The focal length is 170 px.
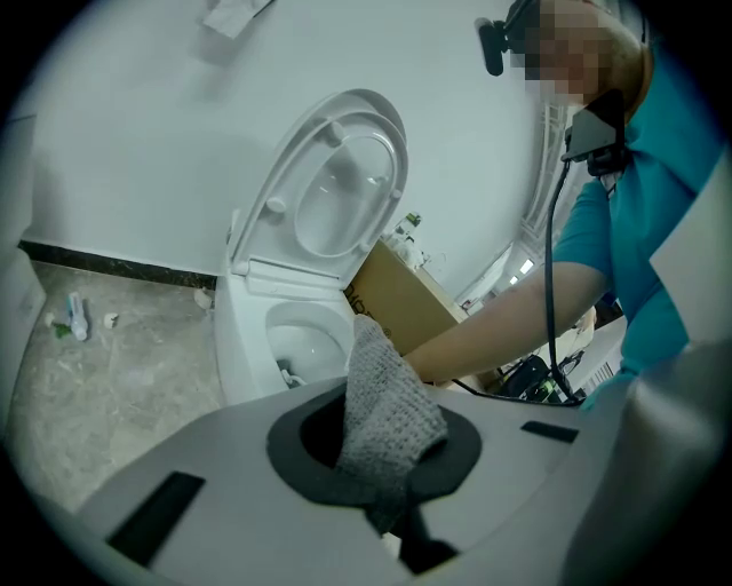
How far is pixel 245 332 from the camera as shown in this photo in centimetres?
28.3

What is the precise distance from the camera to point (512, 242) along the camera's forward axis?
306.5 cm

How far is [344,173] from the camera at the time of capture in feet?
1.36

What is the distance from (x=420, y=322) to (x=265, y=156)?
74.4 centimetres

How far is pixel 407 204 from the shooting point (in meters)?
0.99

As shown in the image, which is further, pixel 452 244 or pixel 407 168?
pixel 452 244

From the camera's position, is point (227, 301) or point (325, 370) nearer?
point (227, 301)

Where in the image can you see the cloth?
[389, 401]

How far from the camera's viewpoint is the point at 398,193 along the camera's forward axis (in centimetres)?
46.8

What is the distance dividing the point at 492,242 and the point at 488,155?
67.81 inches

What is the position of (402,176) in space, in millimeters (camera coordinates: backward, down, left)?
(-438, -329, -105)

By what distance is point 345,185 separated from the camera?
0.45m

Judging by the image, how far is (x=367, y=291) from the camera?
0.61 m

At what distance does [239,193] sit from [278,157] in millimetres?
377

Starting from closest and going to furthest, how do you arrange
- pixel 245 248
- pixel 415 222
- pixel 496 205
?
pixel 245 248
pixel 415 222
pixel 496 205

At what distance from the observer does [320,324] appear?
21.52 inches

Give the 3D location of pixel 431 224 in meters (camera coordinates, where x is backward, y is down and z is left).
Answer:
(-1.268, -0.523, -0.526)

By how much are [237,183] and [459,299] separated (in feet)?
14.88
